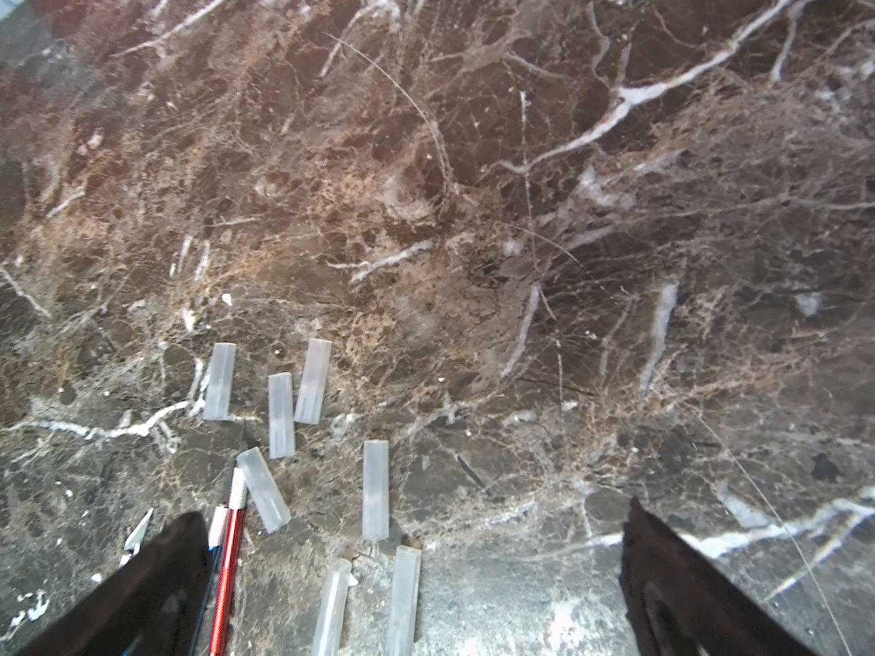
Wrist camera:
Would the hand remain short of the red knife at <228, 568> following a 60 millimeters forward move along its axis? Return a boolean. true
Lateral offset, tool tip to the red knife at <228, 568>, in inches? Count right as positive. -4
